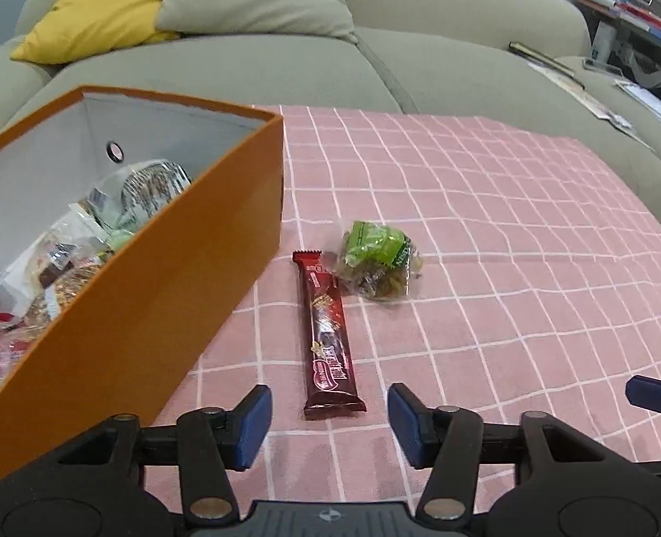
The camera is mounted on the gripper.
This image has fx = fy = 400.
> Which is nearer to us in this shot, pixel 405,225 or pixel 145,218?
Pixel 145,218.
> From where this photo was taken, how far away is pixel 192,499? Roughly is fine.
6 cm.
> Compute the depth of pixel 312,390 in camera coordinates. Roughly is fine.
22 cm.
> What's the z-distance of pixel 65,70 from the camera? Roughly is fine.
65 cm.
> need distance pixel 409,485 to pixel 405,225
Roughly is fine.
22 cm.
> If I drew a straight line from pixel 145,218 to pixel 65,70, how long would it be? Roughly is fine.
74 cm.
> Which is further into the scene, pixel 409,485 or pixel 84,521?
Pixel 409,485.
> What distance separates pixel 312,390 from pixel 192,499? Roughly is fine.
16 cm.
